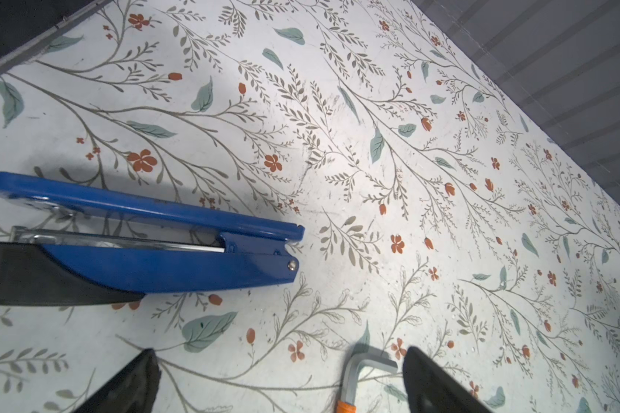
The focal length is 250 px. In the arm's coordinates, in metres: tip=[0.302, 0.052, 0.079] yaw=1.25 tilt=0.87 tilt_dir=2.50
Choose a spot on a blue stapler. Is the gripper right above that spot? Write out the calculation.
Blue stapler: at (61, 268)
Spot straight below the gripper: (239, 345)
Gap right in the image: about -0.088 m
Gap up in the image: about 0.035 m
Image right, in the arm's axes = (cos(yaw), sin(yaw)) = (cos(1.25), sin(1.25)) = (0.315, 0.949)
Image up, in the arm's axes = (-sin(yaw), cos(yaw)) = (-0.949, 0.315)
Move = gap right * image right + gap up * image up = -0.088 * (0.315, 0.949) + 0.035 * (-0.949, 0.315) = (-0.061, -0.072) m
New position = tip + move = (0.302, 0.052) + (-0.061, -0.072) = (0.241, -0.020) m
Length of the move = sqrt((-0.061)^2 + (-0.072)^2) = 0.094 m
Lined up (within 0.02 m)? 0.094 >= 0.02, so no
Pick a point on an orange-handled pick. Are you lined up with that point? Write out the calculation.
Orange-handled pick: at (364, 359)
Spot straight below the gripper: (239, 345)
Gap right in the image: about 0.089 m
Gap up in the image: about -0.011 m
Image right, in the arm's axes = (cos(yaw), sin(yaw)) = (cos(1.25), sin(1.25)) = (0.315, 0.949)
Image up, in the arm's axes = (-sin(yaw), cos(yaw)) = (-0.949, 0.315)
Move = gap right * image right + gap up * image up = 0.089 * (0.315, 0.949) + (-0.011) * (-0.949, 0.315) = (0.038, 0.081) m
New position = tip + move = (0.302, 0.052) + (0.038, 0.081) = (0.340, 0.133) m
Length of the move = sqrt(0.038^2 + 0.081^2) = 0.089 m
Lined up (within 0.02 m)? 0.089 >= 0.02, so no
